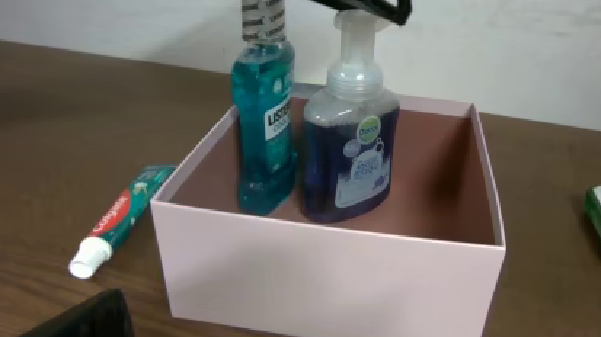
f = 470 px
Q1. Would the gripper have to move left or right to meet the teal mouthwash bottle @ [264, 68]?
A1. It's left for the teal mouthwash bottle @ [264, 68].

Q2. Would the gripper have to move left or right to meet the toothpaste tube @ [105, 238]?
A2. It's left for the toothpaste tube @ [105, 238].

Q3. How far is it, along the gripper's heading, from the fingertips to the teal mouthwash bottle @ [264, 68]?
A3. Estimated 25.2 centimeters.

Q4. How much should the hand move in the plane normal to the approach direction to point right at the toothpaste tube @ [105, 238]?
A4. It's 18.1 centimeters to the left and 13.1 centimeters down in the gripper's frame.

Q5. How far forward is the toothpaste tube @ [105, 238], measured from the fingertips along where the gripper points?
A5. The toothpaste tube @ [105, 238]: 20.3 centimeters.

